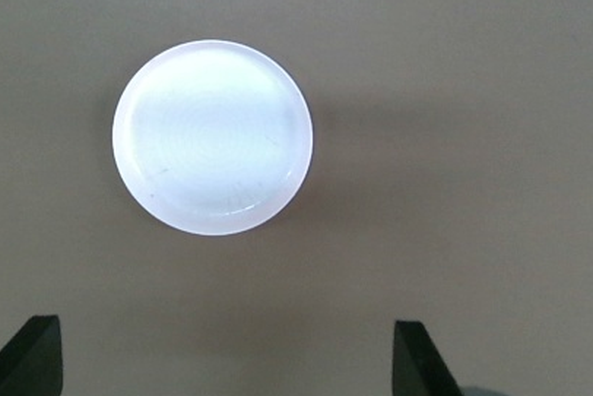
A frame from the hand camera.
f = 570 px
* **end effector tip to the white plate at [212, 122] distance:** 15.1 inches.
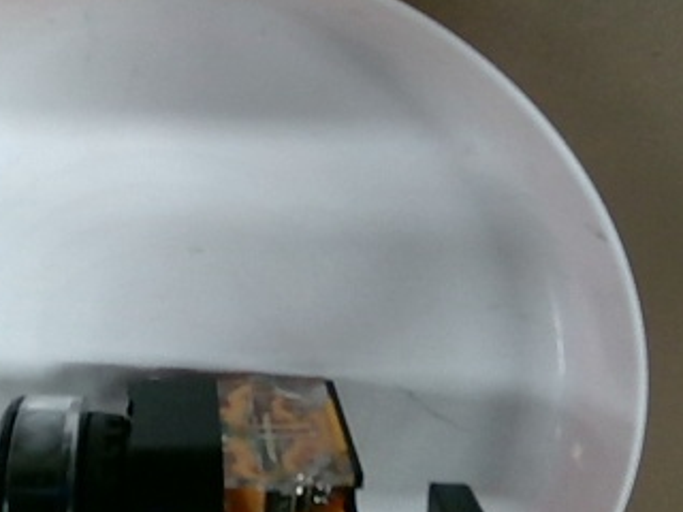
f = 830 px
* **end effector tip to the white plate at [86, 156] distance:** 2.8 inches.
